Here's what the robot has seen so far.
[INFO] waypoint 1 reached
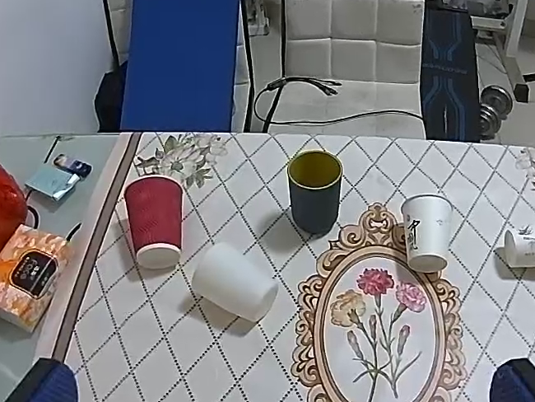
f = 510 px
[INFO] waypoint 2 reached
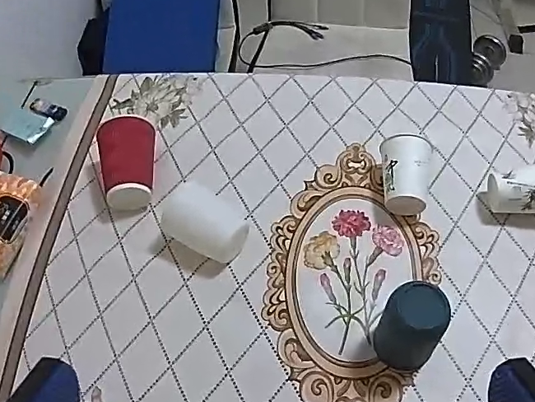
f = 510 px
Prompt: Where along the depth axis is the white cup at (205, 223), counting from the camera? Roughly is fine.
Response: 59 centimetres.

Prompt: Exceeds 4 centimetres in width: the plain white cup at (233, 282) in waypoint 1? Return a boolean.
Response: True

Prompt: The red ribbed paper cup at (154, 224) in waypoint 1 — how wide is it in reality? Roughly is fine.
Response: It measures about 8 centimetres.

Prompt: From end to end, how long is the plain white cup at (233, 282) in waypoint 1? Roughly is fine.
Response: around 11 centimetres

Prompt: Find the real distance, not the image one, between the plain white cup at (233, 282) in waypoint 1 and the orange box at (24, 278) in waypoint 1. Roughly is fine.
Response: I'd say 30 centimetres.

